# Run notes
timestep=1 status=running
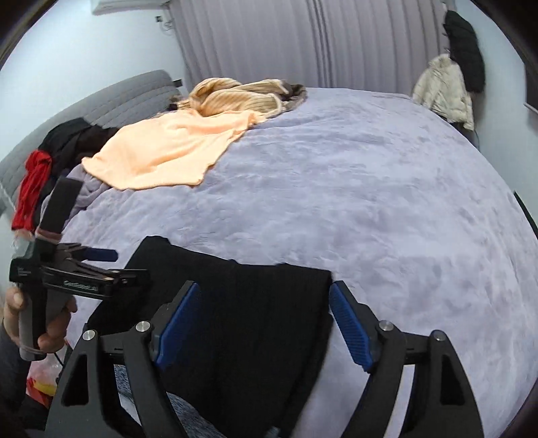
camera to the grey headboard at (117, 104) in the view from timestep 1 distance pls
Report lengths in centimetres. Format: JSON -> {"answer_cm": 97}
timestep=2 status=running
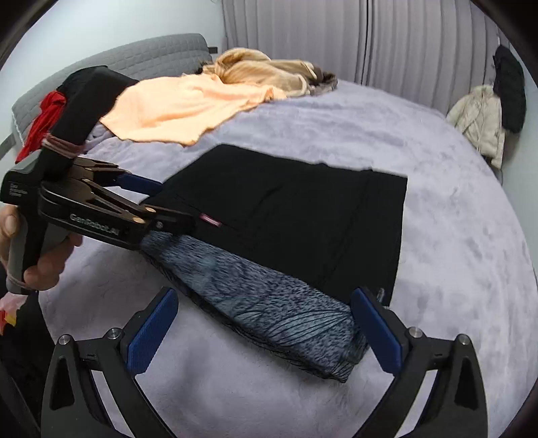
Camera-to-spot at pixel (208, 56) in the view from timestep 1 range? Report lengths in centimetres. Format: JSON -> {"answer_cm": 151}
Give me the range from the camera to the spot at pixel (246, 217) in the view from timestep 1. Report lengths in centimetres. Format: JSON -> {"answer_cm": 35}
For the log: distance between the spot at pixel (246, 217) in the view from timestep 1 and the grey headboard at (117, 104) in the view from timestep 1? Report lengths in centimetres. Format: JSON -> {"answer_cm": 145}
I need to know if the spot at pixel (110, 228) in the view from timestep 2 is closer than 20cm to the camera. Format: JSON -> {"answer": true}
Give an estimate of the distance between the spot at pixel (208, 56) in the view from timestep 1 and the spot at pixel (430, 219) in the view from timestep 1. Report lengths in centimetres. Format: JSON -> {"answer_cm": 230}
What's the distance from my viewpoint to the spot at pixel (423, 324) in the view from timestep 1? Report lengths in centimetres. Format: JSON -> {"answer_cm": 16}
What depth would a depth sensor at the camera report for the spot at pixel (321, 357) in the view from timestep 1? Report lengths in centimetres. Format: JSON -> {"answer_cm": 17}
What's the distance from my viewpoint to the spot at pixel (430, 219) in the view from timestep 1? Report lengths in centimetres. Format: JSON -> {"answer_cm": 26}
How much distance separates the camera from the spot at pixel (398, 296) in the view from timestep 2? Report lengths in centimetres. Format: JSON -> {"answer_cm": 16}
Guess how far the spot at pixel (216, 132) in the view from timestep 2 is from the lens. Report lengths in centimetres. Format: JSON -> {"answer_cm": 45}
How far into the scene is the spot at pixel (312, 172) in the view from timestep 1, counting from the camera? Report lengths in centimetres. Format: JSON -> {"answer_cm": 40}
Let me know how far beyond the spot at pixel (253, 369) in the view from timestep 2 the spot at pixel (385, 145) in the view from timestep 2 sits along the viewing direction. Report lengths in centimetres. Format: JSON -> {"answer_cm": 25}
